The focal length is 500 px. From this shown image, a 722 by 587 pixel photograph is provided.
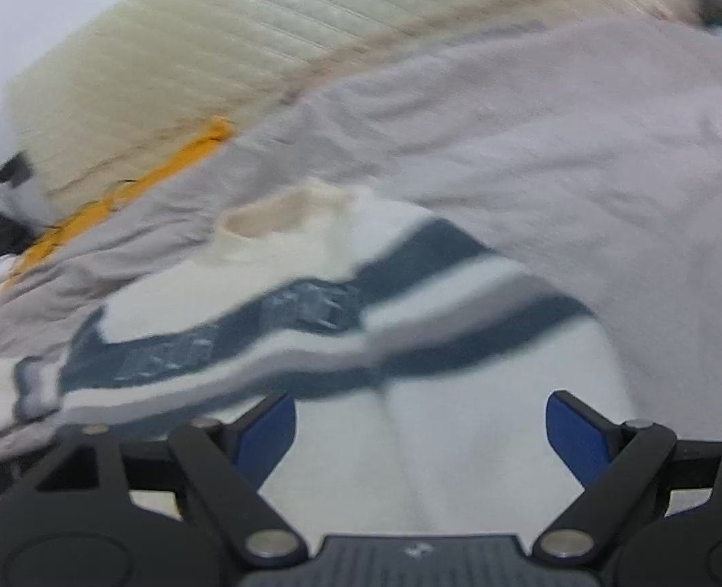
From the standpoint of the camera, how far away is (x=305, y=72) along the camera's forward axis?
3.509 feet

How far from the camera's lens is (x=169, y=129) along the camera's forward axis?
3.753ft

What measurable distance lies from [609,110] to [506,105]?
0.549 feet

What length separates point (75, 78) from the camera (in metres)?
1.084

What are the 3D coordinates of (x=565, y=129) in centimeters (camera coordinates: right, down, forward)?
(28.3, -23.3, 64.0)

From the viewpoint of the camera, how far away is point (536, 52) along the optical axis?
743 mm

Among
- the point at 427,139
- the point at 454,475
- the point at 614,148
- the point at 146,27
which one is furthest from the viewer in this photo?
the point at 146,27

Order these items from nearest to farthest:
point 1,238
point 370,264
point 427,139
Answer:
point 370,264 < point 427,139 < point 1,238

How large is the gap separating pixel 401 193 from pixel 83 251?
62.4 cm

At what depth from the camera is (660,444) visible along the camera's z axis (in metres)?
0.076

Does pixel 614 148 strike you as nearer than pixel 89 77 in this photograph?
Yes

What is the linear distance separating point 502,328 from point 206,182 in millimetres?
691

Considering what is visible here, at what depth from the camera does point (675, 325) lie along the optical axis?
30.2 cm

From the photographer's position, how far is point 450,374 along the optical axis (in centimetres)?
31.6

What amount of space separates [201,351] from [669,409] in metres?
0.418

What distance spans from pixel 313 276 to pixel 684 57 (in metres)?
0.713

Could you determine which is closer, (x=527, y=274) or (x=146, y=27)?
(x=527, y=274)

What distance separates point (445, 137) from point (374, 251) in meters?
0.367

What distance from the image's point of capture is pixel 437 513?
0.798 ft

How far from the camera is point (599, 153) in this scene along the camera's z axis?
547 mm

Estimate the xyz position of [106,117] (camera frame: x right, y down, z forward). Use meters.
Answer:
(-0.672, -0.445, 1.133)

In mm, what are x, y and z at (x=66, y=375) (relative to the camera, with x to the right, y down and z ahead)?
(-377, 103, 554)

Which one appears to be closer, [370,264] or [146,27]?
[370,264]
